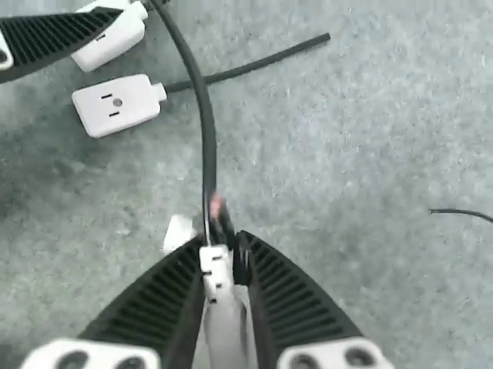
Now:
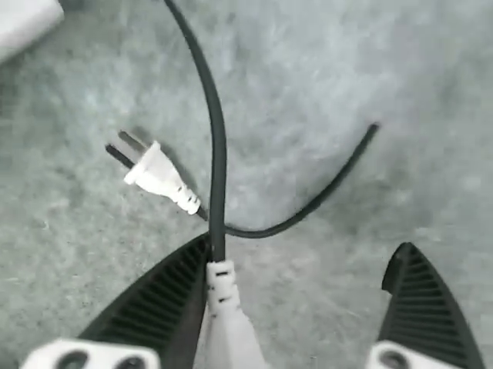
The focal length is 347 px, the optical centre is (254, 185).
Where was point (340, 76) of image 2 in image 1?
[323, 179]
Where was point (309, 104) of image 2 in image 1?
[301, 192]
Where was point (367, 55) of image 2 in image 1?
[340, 169]
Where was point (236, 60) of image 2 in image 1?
[260, 158]
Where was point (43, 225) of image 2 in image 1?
[101, 246]
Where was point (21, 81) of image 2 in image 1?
[119, 146]
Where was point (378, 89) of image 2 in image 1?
[345, 191]
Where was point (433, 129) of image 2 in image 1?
[377, 222]
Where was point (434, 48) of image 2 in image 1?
[381, 171]
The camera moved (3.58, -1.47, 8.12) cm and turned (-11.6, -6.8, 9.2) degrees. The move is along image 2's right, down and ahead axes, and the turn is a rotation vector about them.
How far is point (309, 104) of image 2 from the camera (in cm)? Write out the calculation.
Match in image 1: (301, 192)
Lens distortion: small
Corrected for the turn = (301, 192) rotated by (11.6, 6.8, -9.2) degrees = (340, 109)
Shift in x = 340 - 309 = 31 px
Pixels from centre = 340 - 254 = 86 px
Depth = (focal length * move right - pixels from centre * move ahead) / shift = (347 * 3.58 - 86 * 8.12) / 31 = (1242.26 - 698.32) / 31 = 543.94 / 31 = 17.5 cm
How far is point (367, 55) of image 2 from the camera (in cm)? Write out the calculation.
Match in image 1: (340, 169)
Lens distortion: small
Corrected for the turn = (340, 169) rotated by (11.6, 6.8, -9.2) degrees = (379, 77)
Shift in y = 77 - 55 = 22 px
Pixels from centre = 77 - 185 = -108 px
Depth = (focal length * move down - pixels from centre * move ahead) / shift = (347 * (-1.47) - (-108) * 8.12) / 22 = (-510.09 - (-876.96)) / 22 = 366.87 / 22 = 16.7 cm
